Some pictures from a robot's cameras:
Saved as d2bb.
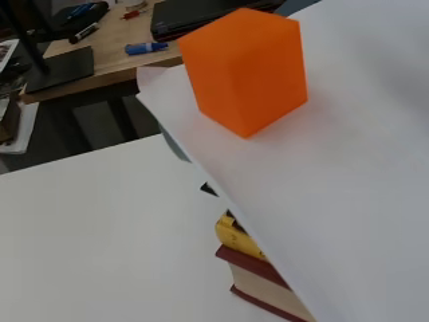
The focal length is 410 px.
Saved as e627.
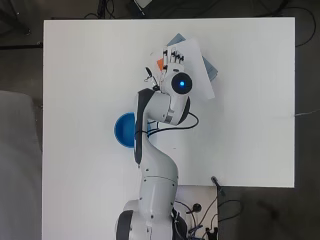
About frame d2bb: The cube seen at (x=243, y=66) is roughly 5.4 centimeters across.
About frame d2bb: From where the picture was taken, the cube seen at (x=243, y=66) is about 16.7 centimeters away.
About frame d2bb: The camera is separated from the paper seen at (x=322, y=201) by 15.0 centimeters.
